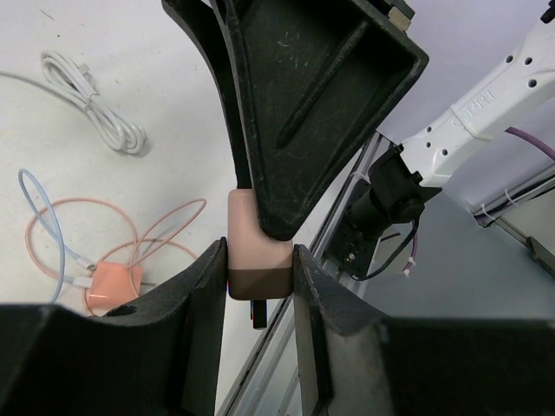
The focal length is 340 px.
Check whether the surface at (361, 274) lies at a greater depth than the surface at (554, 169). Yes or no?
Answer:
no
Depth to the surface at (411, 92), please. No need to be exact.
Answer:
67 centimetres
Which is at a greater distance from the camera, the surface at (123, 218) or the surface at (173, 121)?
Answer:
the surface at (173, 121)
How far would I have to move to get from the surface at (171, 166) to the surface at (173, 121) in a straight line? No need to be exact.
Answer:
9 centimetres
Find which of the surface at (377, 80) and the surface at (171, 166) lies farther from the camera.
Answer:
the surface at (171, 166)
